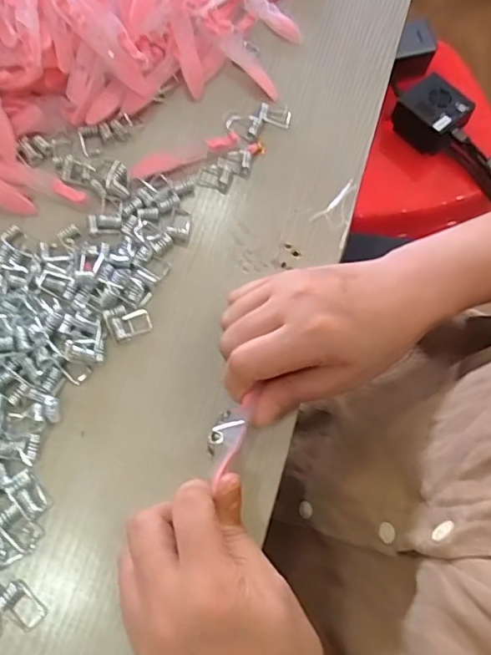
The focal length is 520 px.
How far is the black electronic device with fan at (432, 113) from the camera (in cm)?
68.1
